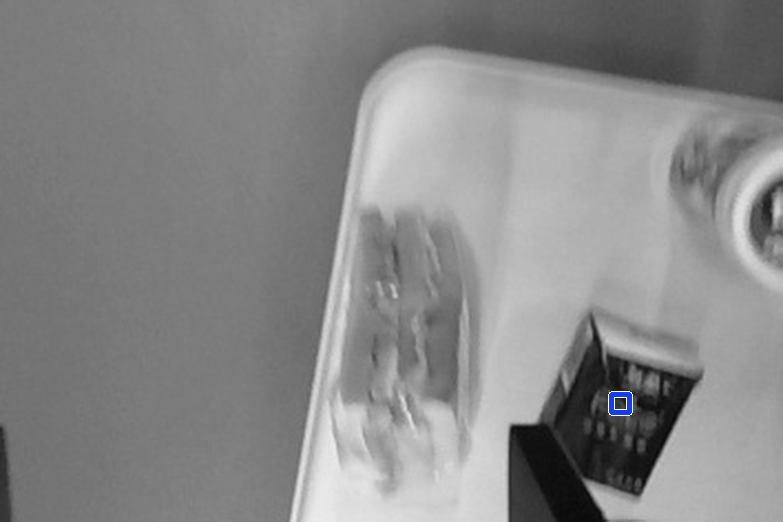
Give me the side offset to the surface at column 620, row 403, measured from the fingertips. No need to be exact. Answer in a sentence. With respect to the gripper tips, the lateral displacement of the surface at column 620, row 403 is 0.15 m right.
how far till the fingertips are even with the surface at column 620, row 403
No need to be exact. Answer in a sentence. Ignoring sideways offset, the surface at column 620, row 403 is ahead of the fingertips along the tool axis by 0.22 m.
